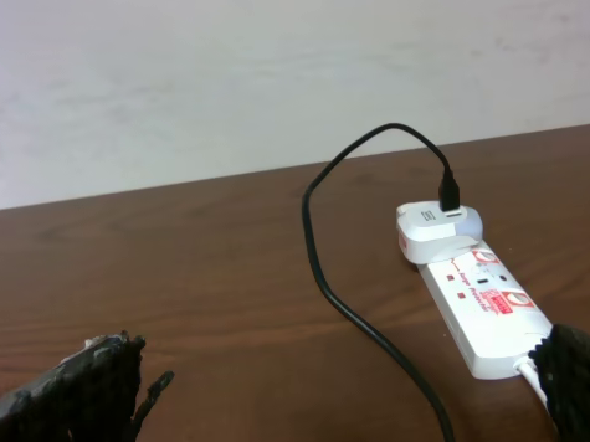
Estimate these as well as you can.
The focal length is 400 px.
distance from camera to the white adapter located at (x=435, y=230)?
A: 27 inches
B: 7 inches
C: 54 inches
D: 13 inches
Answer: D: 13 inches
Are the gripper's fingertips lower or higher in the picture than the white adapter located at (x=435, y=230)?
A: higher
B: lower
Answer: B: lower
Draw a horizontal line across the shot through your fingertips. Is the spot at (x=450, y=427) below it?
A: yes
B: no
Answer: A: yes
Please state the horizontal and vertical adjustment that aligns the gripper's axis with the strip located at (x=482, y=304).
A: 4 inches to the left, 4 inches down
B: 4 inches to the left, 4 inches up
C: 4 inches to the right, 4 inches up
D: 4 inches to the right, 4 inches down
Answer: D: 4 inches to the right, 4 inches down
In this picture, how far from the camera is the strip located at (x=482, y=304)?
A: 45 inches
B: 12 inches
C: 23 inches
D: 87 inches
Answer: B: 12 inches
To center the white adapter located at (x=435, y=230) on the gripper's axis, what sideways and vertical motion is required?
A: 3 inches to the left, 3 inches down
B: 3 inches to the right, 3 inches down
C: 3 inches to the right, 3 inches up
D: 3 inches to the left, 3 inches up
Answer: B: 3 inches to the right, 3 inches down
